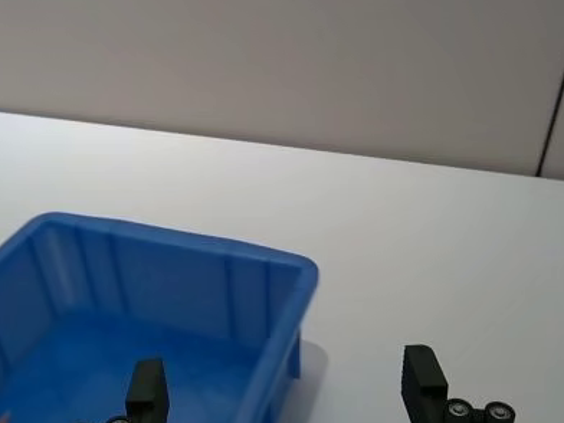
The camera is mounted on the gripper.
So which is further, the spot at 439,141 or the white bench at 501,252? The spot at 439,141
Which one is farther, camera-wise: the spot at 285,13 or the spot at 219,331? The spot at 285,13
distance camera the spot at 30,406 Roughly 12.5 in
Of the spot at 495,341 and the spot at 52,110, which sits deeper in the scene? The spot at 52,110
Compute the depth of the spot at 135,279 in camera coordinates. Roughly 13.8 in
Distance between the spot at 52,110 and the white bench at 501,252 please Roughly 19.9 in
